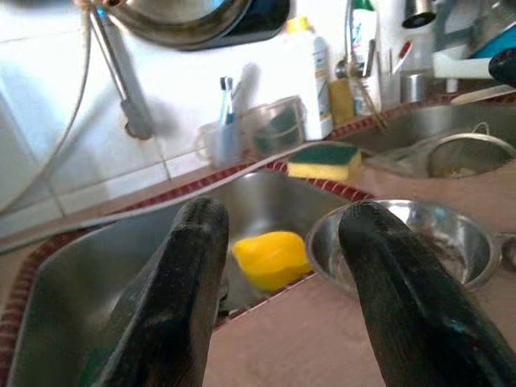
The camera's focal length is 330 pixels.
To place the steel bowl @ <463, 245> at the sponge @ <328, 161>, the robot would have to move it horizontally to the left in the image.
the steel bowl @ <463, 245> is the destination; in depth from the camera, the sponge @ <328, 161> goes closer
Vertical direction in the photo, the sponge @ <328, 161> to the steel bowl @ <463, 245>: down.
